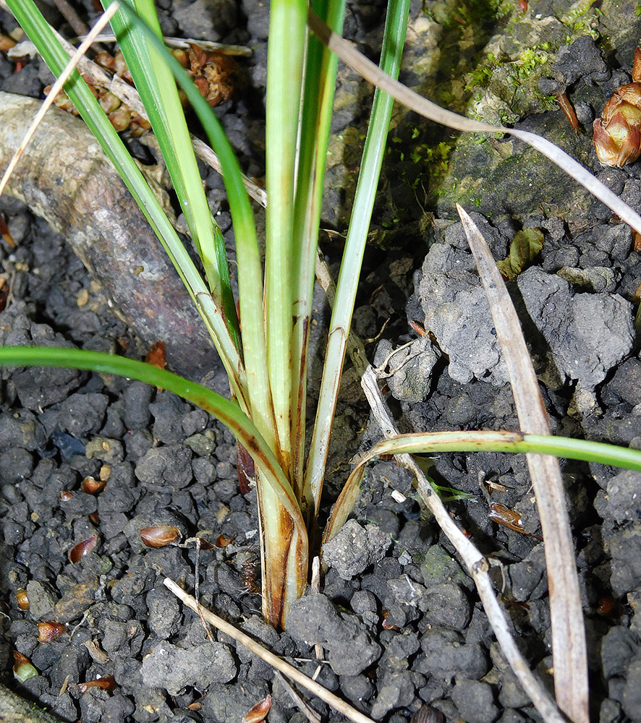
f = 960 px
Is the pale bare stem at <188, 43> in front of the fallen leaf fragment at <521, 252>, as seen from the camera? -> No
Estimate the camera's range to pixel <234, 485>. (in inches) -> Depth: 8.2 in.
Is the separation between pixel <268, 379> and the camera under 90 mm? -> No
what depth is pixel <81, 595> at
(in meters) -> Maybe 0.194 m.
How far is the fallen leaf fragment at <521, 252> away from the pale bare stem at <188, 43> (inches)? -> Best guess: 3.9 in.
